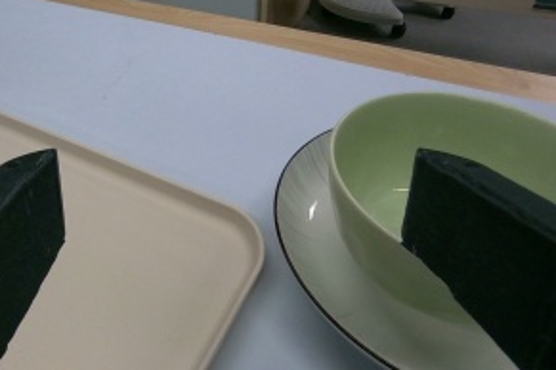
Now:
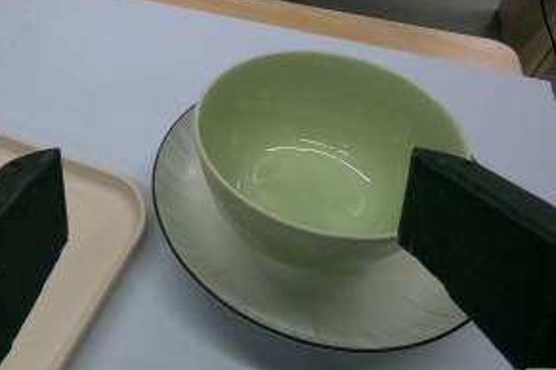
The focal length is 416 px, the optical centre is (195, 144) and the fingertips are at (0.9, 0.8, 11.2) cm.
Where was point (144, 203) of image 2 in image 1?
[262, 236]
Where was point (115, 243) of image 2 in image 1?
[233, 275]
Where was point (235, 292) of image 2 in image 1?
[366, 337]
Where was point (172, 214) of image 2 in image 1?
[295, 250]
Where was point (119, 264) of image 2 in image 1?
[240, 297]
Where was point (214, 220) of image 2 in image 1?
[336, 259]
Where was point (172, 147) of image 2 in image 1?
[290, 184]
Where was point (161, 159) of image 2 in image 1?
[280, 193]
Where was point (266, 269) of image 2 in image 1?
[396, 317]
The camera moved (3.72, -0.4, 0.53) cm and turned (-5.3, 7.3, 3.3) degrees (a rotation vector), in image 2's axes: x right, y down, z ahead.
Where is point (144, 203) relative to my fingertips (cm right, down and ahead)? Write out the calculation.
Same point in image 1: (262, 236)
Lens distortion: small
Without the rotation = (262, 236) rotated by (5.3, -7.3, -3.3) degrees = (212, 193)
Disparity in x = 212 - 144 = 68 px
Pixels from centre = 212 - 195 = 17 px
Depth = (focal length * move right - pixels from centre * move ahead) / disparity = (416 * 3.72 - 17 * 0.53) / 68 = (1547.52 - 9.01) / 68 = 1538.51 / 68 = 22.6 cm
Right of the camera = (x - centre x) * depth / focal length = (144 - 195) * 22.6 / 416 = -2.8 cm
Down from the camera = (y - centre y) * depth / focal length = (203 - 144) * 22.6 / 416 = 3.2 cm
From the fingertips = (right, down, depth) - fingertips = (-2.8, 3.2, 22.6) - (0.9, 0.8, 11.2) = (-3.7, 2.4, 11.4) cm
Is that point where the fingertips would close? no
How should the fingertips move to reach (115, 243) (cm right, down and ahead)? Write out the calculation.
Same point in image 1: (233, 275)
Lens distortion: small
Without the rotation = (233, 275) rotated by (5.3, -7.3, -3.3) degrees = (186, 232)
Disparity in x = 186 - 115 = 71 px
Pixels from centre = 186 - 195 = -9 px
Depth = (focal length * move right - pixels from centre * move ahead) / disparity = (416 * 3.72 - (-9) * 0.53) / 71 = (1547.52 - (-4.77)) / 71 = 1552.29 / 71 = 21.9 cm
Right of the camera = (x - centre x) * depth / focal length = (115 - 195) * 21.9 / 416 = -4.2 cm
Down from the camera = (y - centre y) * depth / focal length = (243 - 144) * 21.9 / 416 = 5.2 cm
From the fingertips = (right, down, depth) - fingertips = (-4.2, 5.2, 21.9) - (0.9, 0.8, 11.2) = (-5.1, 4.4, 10.7) cm
Is that point where the fingertips would close? no
